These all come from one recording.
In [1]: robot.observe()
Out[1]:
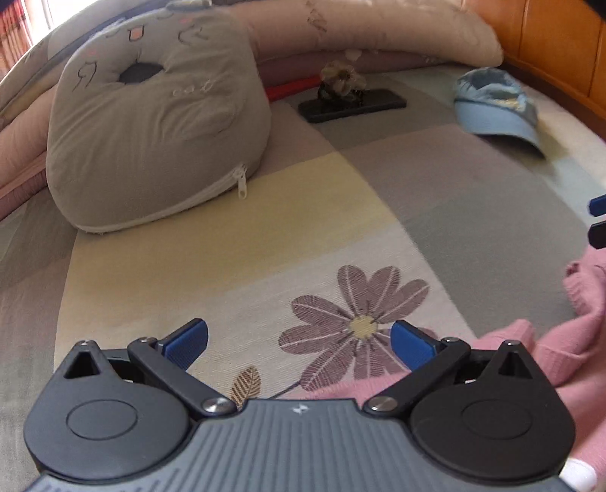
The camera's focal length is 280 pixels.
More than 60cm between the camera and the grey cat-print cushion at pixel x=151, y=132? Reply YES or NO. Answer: NO.
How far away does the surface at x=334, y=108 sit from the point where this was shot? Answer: Approximately 40.4cm.
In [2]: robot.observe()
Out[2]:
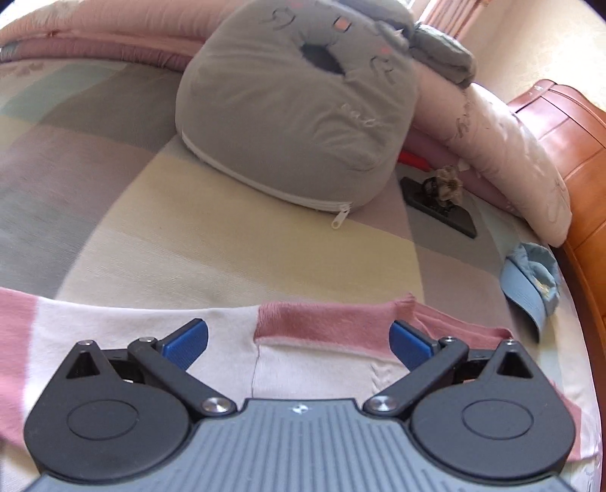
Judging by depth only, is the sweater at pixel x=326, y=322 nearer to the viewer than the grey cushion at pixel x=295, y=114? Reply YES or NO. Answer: YES.
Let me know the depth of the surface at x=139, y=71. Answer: Approximately 40.6cm.
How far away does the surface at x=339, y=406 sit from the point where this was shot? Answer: Approximately 6.1cm.
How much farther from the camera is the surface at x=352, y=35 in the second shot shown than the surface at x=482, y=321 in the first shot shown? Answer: 12.4cm.
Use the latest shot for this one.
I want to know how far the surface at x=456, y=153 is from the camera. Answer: Approximately 50.0cm.
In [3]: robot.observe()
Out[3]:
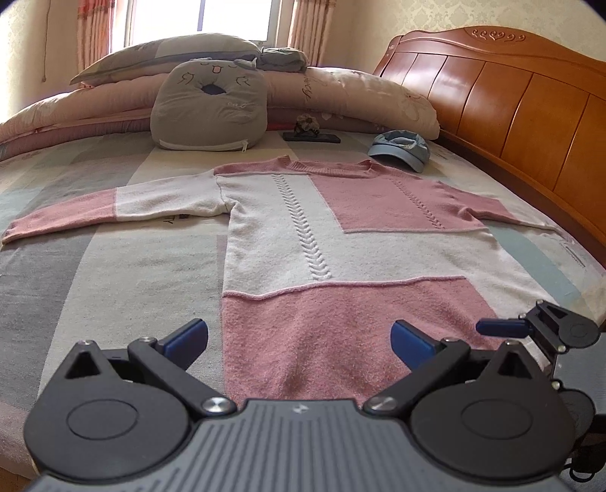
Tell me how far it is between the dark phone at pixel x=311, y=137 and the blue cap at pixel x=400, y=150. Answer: Approximately 24.9cm.
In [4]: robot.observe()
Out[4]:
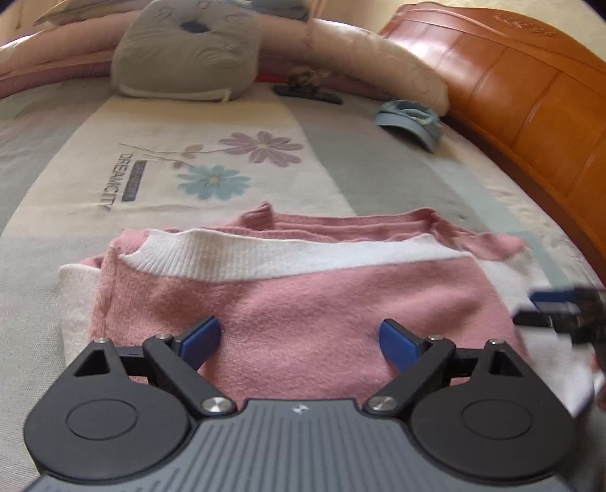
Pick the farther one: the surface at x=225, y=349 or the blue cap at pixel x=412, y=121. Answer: The blue cap at pixel x=412, y=121.
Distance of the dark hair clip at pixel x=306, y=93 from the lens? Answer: Approximately 58.3cm.
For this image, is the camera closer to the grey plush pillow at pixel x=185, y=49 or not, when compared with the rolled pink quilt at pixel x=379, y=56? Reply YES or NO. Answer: YES.
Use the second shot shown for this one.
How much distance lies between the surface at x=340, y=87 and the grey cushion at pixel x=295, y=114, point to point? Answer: Approximately 7.7cm.
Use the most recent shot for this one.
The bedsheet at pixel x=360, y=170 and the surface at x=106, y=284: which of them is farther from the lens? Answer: The bedsheet at pixel x=360, y=170.
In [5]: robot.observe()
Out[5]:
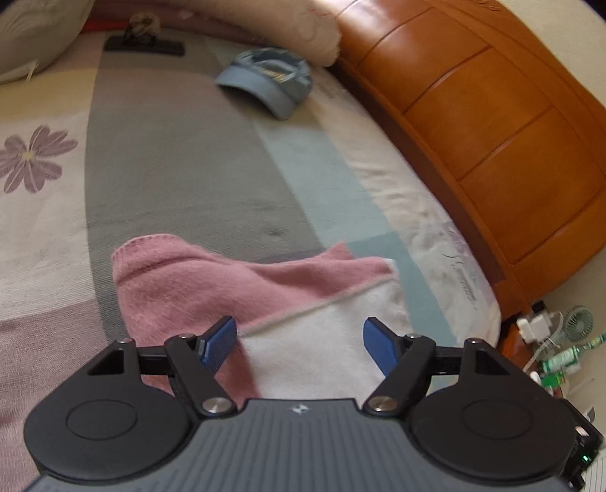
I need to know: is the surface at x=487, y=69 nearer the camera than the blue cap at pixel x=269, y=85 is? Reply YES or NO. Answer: NO.
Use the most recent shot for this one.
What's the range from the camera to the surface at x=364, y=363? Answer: Approximately 21.6cm.
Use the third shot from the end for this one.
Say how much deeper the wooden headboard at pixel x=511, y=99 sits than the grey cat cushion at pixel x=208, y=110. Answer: Approximately 9.8cm.
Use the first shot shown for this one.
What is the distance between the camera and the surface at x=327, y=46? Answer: Approximately 46.2cm.
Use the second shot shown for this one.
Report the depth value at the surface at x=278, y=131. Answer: Approximately 28.6cm.
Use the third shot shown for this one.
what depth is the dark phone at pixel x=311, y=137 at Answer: Approximately 75.1cm.
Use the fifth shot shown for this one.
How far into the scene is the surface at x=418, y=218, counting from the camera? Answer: Approximately 52.7cm.
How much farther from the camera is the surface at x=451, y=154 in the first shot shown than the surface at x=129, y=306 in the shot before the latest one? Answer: 19.0cm.
